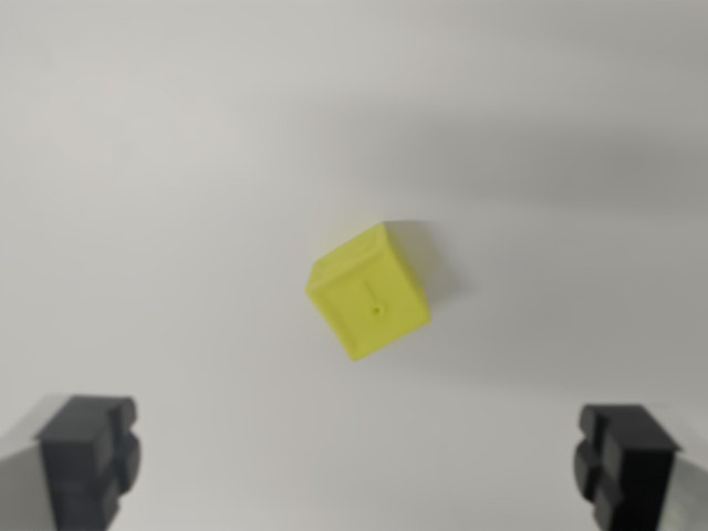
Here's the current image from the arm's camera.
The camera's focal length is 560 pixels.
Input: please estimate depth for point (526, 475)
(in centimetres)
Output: About 40.7 centimetres
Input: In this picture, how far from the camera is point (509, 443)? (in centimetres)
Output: About 40.0 centimetres
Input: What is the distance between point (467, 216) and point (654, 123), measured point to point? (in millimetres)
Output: About 122 millimetres
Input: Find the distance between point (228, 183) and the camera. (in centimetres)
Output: About 34.6 centimetres
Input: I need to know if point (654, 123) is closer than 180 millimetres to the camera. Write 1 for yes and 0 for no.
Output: 0
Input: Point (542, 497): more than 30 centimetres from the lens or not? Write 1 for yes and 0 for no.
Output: 1
